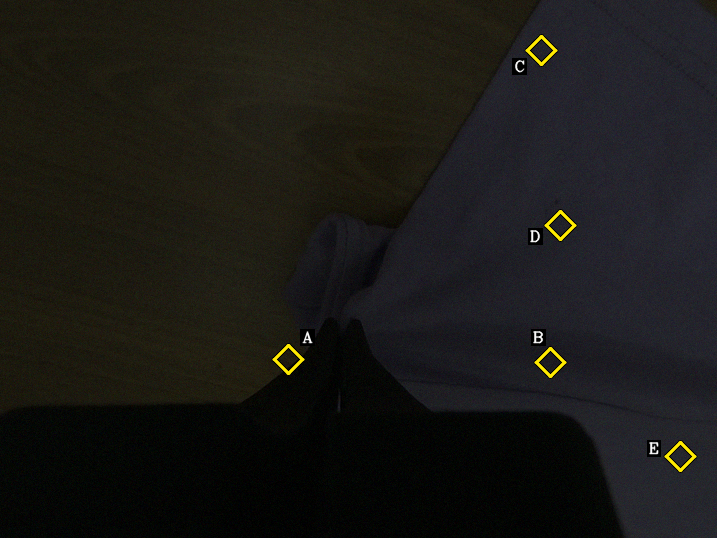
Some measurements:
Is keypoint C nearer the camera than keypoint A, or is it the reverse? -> keypoint C
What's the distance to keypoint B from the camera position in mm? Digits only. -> 198
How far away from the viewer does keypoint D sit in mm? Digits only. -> 181
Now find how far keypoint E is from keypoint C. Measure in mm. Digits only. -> 210
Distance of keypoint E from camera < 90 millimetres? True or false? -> False.
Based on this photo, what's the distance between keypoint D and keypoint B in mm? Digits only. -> 63
